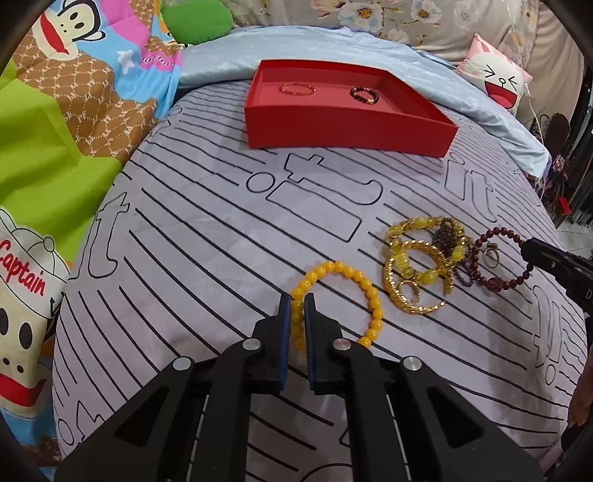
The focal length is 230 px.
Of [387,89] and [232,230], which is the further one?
[387,89]

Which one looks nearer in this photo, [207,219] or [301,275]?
[301,275]

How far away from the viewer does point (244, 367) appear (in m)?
0.067

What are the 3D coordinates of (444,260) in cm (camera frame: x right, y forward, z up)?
(11.4, 14.8, -1.5)

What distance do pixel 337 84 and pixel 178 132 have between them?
0.964 ft

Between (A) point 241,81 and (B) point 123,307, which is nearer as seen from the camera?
(B) point 123,307

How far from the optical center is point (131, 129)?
0.234 metres

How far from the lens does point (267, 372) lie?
6.8 cm

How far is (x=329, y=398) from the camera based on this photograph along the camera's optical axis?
0.107 m

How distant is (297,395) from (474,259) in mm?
178

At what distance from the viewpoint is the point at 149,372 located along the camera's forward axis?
0.105m

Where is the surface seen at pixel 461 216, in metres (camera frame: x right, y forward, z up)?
(0.168, 0.187, 0.025)

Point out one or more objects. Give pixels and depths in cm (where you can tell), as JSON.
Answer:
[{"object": "dark brown beaded bracelet", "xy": [364, 95]}, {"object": "thin red bangle", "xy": [297, 90]}, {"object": "shallow red rectangular tray", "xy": [334, 126], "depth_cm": 20.3}]

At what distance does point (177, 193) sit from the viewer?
0.184 meters

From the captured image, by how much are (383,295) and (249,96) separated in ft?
0.742

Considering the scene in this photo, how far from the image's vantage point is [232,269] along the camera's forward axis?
0.149 m

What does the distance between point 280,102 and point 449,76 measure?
810mm

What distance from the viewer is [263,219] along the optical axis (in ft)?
0.566
